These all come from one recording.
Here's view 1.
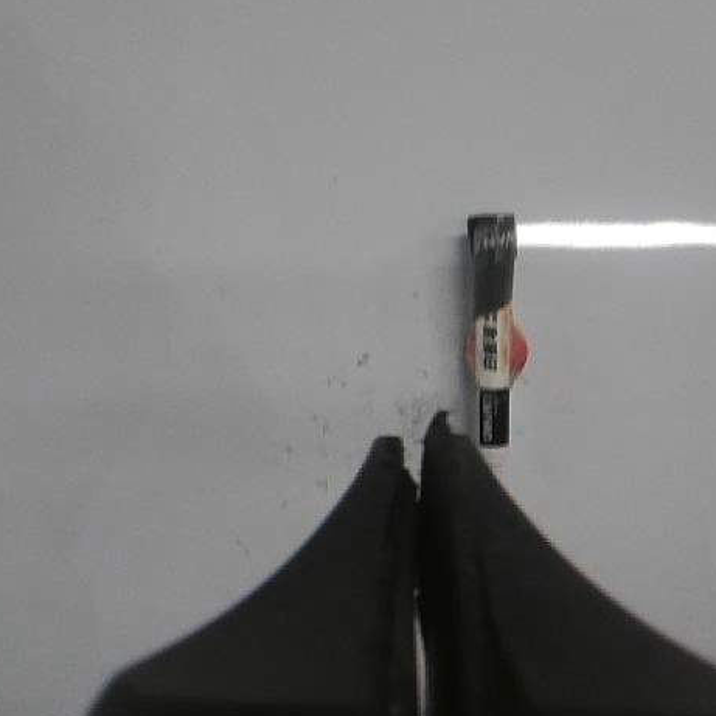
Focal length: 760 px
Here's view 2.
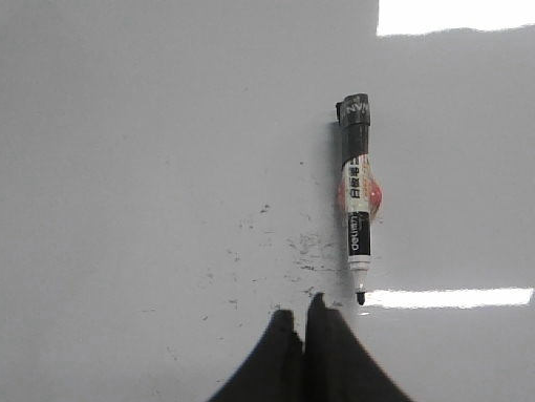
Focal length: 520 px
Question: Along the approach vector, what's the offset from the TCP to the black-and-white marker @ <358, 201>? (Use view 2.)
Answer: Approx. 0.215 m.

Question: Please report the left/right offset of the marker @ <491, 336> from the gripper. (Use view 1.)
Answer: Roughly 0.033 m right for the marker @ <491, 336>.

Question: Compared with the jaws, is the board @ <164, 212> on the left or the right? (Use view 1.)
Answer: That's left.

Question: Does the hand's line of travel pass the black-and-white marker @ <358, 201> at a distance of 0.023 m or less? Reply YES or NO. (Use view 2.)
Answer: NO

